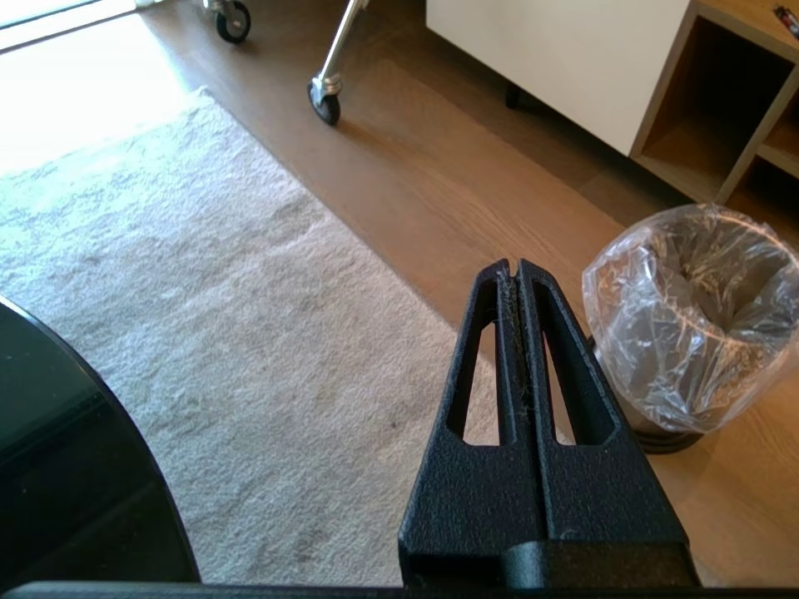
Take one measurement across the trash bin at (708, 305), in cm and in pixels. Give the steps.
True size ≈ 24.5 cm
Opposite edges: (656, 214), (759, 395)
Size in the image = √((759 - 656)² + (395 - 214)²) = 208 px
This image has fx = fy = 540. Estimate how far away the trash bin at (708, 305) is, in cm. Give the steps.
Distance = focal length × true size / size in the image = 540 × 24.5 / 208 = 63.6 cm
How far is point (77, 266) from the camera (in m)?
0.962
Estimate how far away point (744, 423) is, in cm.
87.1
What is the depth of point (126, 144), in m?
1.146
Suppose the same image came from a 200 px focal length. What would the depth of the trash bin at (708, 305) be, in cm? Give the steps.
Distance = focal length × true size / size in the image = 200 × 24.5 / 208 = 23.6 cm
